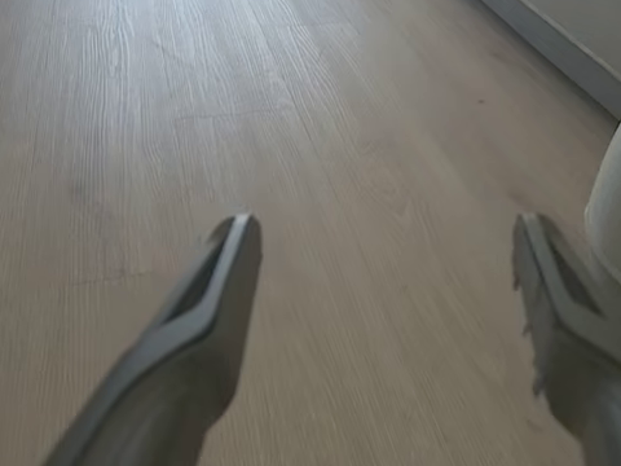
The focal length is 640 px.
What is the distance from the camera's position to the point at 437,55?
114.3 centimetres

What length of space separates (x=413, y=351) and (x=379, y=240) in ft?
0.54

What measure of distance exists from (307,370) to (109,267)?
0.26 metres

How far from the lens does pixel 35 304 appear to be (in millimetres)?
705

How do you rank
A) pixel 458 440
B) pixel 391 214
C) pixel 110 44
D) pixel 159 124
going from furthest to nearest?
pixel 110 44 → pixel 159 124 → pixel 391 214 → pixel 458 440

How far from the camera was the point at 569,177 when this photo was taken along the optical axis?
2.850ft

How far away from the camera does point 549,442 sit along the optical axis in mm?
571

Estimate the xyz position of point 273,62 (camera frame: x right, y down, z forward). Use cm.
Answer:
(-6.5, -29.5, 110.1)

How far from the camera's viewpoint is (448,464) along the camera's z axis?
0.56m

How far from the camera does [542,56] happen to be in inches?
45.42

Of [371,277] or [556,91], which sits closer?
[371,277]

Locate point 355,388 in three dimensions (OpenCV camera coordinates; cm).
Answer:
(4.3, 14.5, 62.0)

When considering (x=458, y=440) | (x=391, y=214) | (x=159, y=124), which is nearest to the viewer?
(x=458, y=440)

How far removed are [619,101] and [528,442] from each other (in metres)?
0.59

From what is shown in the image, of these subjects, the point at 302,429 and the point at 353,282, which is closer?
the point at 302,429

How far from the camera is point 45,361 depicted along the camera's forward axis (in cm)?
65.3

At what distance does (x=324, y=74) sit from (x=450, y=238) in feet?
1.42

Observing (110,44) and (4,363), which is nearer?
(4,363)

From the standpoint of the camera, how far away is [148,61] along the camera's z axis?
109.1cm

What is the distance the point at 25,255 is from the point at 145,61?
45.7 centimetres

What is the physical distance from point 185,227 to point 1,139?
1.077 feet

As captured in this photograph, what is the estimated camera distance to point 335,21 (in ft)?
4.04

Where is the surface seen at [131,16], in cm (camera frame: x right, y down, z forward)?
(-33.8, -41.1, 122.3)
